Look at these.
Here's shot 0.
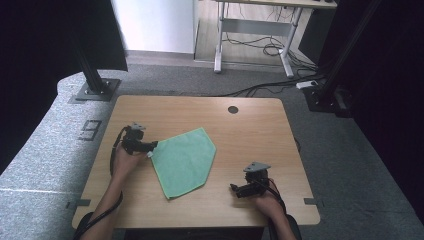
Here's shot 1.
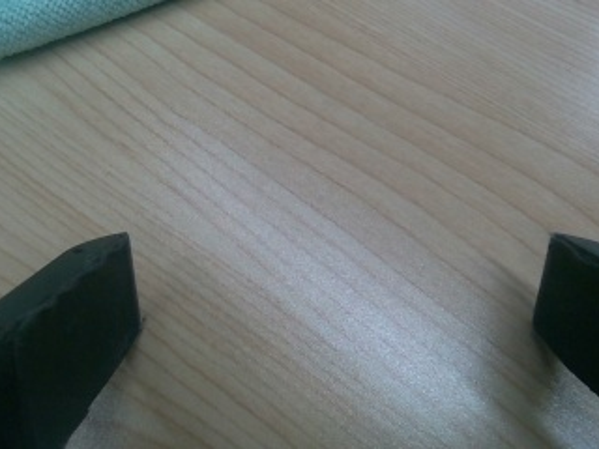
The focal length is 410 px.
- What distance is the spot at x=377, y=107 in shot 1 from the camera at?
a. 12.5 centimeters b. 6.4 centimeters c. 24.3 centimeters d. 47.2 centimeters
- a. 12.5 centimeters
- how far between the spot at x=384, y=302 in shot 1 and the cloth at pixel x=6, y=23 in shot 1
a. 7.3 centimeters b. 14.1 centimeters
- b. 14.1 centimeters
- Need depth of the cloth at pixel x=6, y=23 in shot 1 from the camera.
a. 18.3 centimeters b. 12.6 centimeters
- b. 12.6 centimeters
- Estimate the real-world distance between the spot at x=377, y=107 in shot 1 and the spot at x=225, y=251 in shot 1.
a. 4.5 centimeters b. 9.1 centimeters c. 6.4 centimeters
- c. 6.4 centimeters
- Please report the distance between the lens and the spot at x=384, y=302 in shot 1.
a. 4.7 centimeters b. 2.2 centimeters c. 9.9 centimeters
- c. 9.9 centimeters
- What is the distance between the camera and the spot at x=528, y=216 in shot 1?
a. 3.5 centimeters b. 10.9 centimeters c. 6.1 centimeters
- b. 10.9 centimeters
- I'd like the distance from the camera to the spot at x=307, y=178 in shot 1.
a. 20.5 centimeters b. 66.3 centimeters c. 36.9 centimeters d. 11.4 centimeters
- d. 11.4 centimeters
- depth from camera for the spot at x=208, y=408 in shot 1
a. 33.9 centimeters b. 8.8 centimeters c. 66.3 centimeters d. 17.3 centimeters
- b. 8.8 centimeters
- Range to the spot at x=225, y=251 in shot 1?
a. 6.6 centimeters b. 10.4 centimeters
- b. 10.4 centimeters
